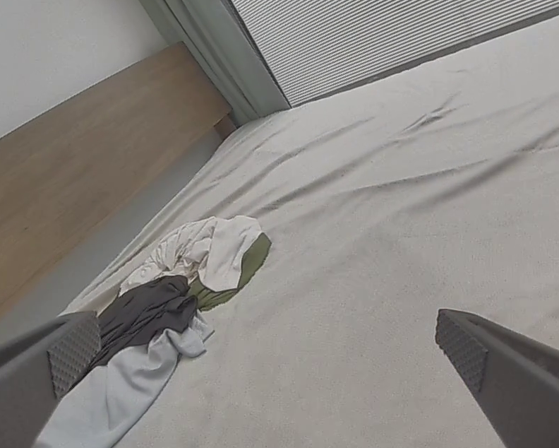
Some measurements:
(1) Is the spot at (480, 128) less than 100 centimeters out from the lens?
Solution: Yes.
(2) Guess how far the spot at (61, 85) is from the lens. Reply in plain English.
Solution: The z-distance from the camera to the spot at (61, 85) is 107.6 centimeters.
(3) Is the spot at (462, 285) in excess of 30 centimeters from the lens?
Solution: Yes.
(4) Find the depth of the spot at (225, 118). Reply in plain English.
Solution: Measured from the camera, the spot at (225, 118) is 157.1 centimeters away.
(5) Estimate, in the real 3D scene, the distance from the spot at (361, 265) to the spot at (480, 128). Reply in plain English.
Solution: The spot at (361, 265) and the spot at (480, 128) are 35.3 centimeters apart.
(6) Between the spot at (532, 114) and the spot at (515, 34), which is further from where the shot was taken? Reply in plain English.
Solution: Comparing how far the spot at (515, 34) and the spot at (532, 114) are from the camera, the farther is the spot at (515, 34).
